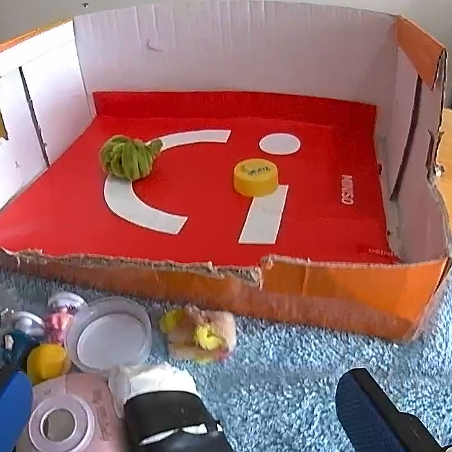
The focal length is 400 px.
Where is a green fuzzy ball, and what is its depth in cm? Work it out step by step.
Pixel: (129, 156)
Endpoints: (100, 156), (153, 162)
Apparent span = sqrt((153 - 100)^2 + (162 - 156)^2) = 53 px
Real span ≈ 3.7 cm
Distance = focal length * real span / apparent span = 400 * 3.7 / 53 = 27.9 cm
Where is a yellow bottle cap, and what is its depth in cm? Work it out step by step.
Pixel: (255, 175)
Endpoints: (233, 180), (278, 175)
Apparent span = sqrt((278 - 233)^2 + (180 - 175)^2) = 45 px
Real span ≈ 2.9 cm
Distance = focal length * real span / apparent span = 400 * 2.9 / 45 = 25.8 cm
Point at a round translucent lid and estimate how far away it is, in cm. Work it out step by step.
Pixel: (108, 334)
Endpoints: (65, 344), (151, 325)
Apparent span = sqrt((151 - 65)^2 + (344 - 325)^2) = 88 px
Real span ≈ 4.1 cm
Distance = focal length * real span / apparent span = 400 * 4.1 / 88 = 18.6 cm
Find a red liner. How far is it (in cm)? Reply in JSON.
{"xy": [334, 227], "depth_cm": 21.1}
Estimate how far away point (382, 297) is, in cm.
13.7
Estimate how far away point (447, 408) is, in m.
0.130
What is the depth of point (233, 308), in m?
0.174
